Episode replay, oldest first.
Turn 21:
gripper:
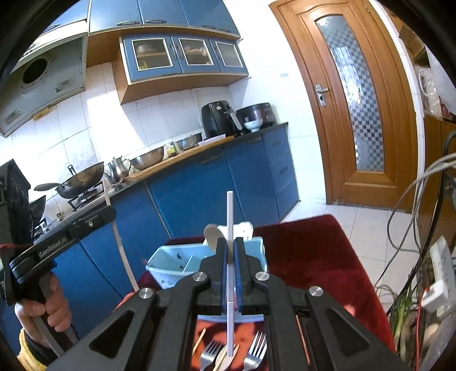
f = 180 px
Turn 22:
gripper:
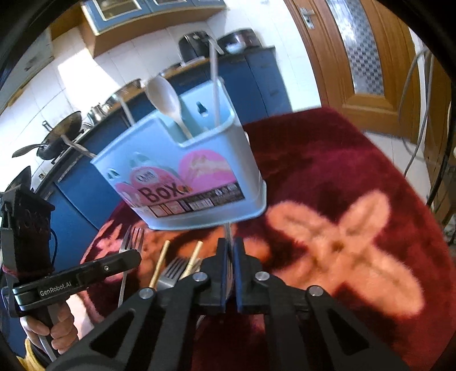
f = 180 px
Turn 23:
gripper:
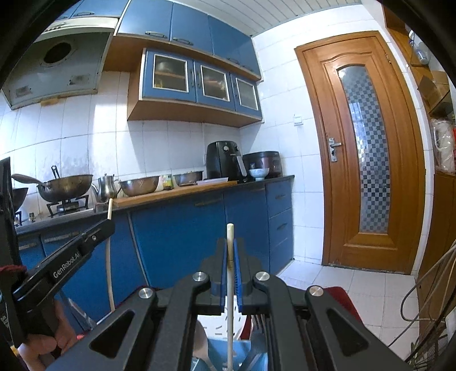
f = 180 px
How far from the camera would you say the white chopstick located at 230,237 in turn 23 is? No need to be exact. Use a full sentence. The distance between the lens and the white chopstick located at 230,237 in turn 23 is 12 cm.
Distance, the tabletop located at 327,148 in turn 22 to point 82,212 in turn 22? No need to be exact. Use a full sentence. The distance from the tabletop located at 327,148 in turn 22 to point 82,212 in turn 22 is 80 cm.
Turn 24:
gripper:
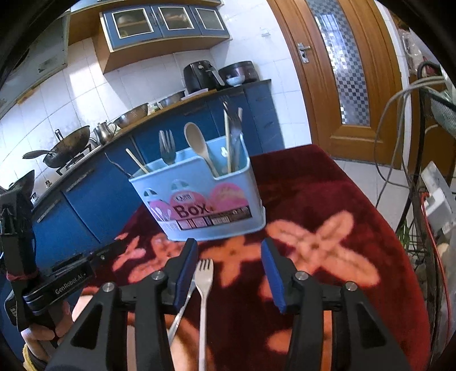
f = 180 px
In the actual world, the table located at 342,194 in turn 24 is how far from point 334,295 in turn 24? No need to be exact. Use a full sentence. Point 334,295 in turn 24 lies at a distance from the table located at 342,194 in turn 24 of about 26 cm.
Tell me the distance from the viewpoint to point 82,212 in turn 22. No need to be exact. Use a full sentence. The camera sees point 82,212 in turn 22 at a depth of 52 cm.
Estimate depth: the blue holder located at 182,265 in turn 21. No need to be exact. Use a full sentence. The range from the camera to the blue holder located at 182,265 in turn 21 is 31 cm.
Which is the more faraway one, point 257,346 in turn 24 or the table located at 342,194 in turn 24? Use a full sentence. Of point 257,346 in turn 24 and the table located at 342,194 in turn 24, the more distant from the viewpoint is the table located at 342,194 in turn 24.
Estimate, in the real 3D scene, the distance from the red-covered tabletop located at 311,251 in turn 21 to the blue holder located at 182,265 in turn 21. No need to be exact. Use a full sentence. The 3D distance between the red-covered tabletop located at 311,251 in turn 21 and the blue holder located at 182,265 in turn 21 comes to 28 cm.
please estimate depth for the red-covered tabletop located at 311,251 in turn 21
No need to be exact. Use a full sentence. The red-covered tabletop located at 311,251 in turn 21 is at a depth of 36 cm.
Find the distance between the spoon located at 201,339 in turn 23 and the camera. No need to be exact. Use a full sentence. The spoon located at 201,339 in turn 23 has a depth from the camera of 12 cm.
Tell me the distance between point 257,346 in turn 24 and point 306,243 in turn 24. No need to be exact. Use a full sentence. A straight line from point 257,346 in turn 24 to point 306,243 in turn 24 would be 14 cm long.
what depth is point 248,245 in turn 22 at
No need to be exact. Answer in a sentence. The distance from the camera to point 248,245 in turn 22 comes out to 16 cm.
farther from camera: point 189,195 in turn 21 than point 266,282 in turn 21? yes
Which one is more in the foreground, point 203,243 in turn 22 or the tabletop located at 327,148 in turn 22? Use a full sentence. Of point 203,243 in turn 22 and the tabletop located at 327,148 in turn 22, nearest the camera position is point 203,243 in turn 22.
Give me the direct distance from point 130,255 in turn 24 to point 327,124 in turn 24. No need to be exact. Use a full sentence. The estimated distance from point 327,124 in turn 24 to point 130,255 in turn 24 is 156 cm.
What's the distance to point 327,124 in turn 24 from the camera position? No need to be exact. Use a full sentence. Point 327,124 in turn 24 lies at roughly 121 cm from the camera.
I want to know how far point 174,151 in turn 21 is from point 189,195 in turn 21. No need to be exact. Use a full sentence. The straight-line distance between point 174,151 in turn 21 and point 189,195 in turn 21 is 54 cm.
